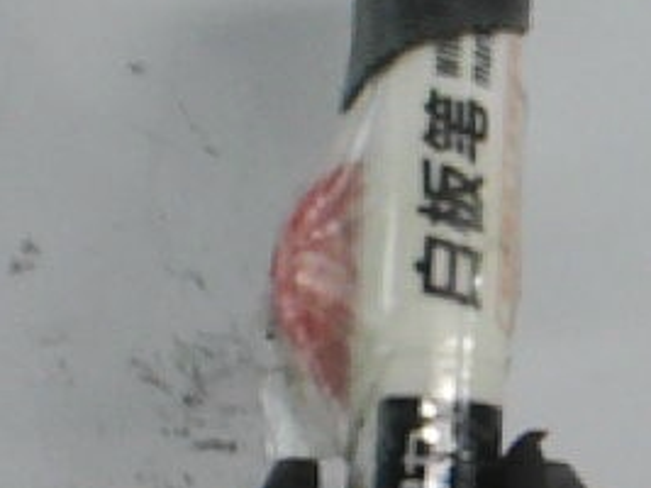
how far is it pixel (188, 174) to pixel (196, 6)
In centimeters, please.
Looks like 3.0 cm.
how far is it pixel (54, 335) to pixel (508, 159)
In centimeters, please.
Looks like 13.4 cm.
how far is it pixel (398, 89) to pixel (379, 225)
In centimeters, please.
Looks like 1.4 cm.
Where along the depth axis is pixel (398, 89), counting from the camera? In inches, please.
4.7 in or so.
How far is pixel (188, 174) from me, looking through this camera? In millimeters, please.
It's about 220 mm away.
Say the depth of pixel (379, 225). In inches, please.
Roughly 4.6 in from the viewpoint.
